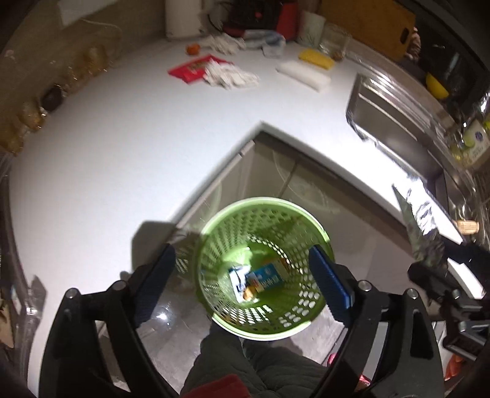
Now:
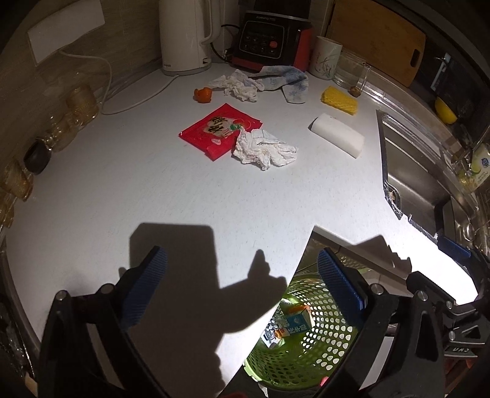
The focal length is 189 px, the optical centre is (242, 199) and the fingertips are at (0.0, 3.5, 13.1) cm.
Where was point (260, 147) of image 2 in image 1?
[224, 73]
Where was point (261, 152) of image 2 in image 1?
[225, 75]
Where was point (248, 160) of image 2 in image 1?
[215, 82]
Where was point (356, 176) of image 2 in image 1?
[315, 101]
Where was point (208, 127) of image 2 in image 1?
[191, 66]
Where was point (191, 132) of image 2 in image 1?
[177, 69]
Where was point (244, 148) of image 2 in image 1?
[212, 73]
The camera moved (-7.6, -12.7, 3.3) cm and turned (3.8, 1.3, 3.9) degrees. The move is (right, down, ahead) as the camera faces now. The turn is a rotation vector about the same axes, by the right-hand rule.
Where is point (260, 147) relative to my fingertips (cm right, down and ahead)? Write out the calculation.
Same point in image 1: (224, 73)
Lens distortion: too large to triangulate
Depth by eye ≈ 25.6 cm
Right of the camera ≈ 2.5 cm
Down from the camera ≈ -7.2 cm
Offset = (right, down, depth) - fingertips = (2.5, -7.2, 25.6) - (0.0, 3.5, 13.1) = (2.5, -10.7, 12.5) cm
Between the fingers? no
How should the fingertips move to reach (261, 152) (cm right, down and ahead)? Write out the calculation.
Same point in image 1: (225, 75)
Lens distortion: too large to triangulate
Depth by eye ≈ 25.5 cm
Right of the camera ≈ 2.7 cm
Down from the camera ≈ -6.5 cm
Offset = (right, down, depth) - fingertips = (2.7, -6.5, 25.5) - (0.0, 3.5, 13.1) = (2.7, -10.0, 12.4) cm
Between the fingers? no
